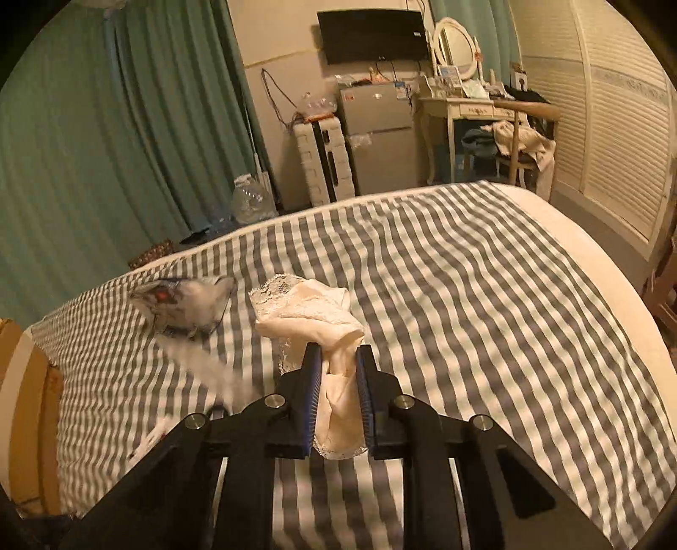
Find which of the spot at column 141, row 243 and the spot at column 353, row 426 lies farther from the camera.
the spot at column 141, row 243
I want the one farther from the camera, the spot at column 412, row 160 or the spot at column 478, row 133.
the spot at column 412, row 160
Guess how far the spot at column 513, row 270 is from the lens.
0.209 m
